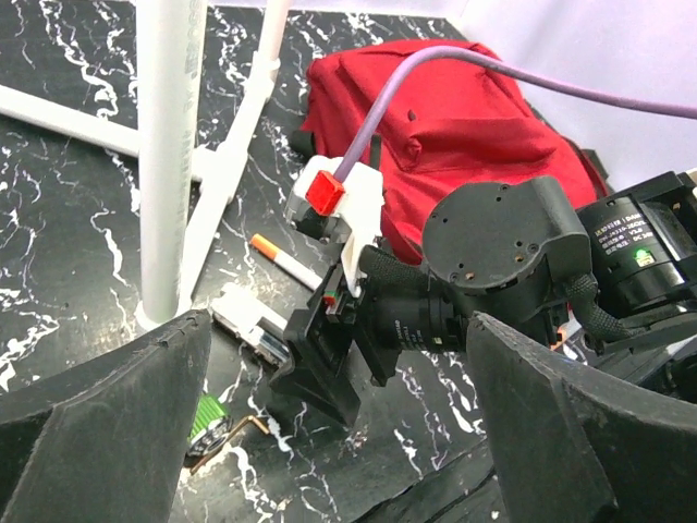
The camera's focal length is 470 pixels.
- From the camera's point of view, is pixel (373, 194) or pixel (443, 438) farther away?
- Measured from the camera, the farther of pixel (443, 438) and pixel (373, 194) is pixel (443, 438).
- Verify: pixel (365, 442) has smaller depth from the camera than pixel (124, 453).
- no
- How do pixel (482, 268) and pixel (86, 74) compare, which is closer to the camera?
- Pixel (482, 268) and pixel (86, 74) differ in depth, and the closer of them is pixel (482, 268).
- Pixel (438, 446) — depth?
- In this image, the depth of pixel (438, 446) is roughly 40.7 cm.
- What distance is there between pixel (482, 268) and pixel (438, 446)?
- The segment joining pixel (482, 268) and pixel (438, 446) has a length of 25.5 cm.
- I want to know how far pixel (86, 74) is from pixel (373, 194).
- The 3D distance between pixel (86, 74) and pixel (373, 194) comes to 44.1 cm.
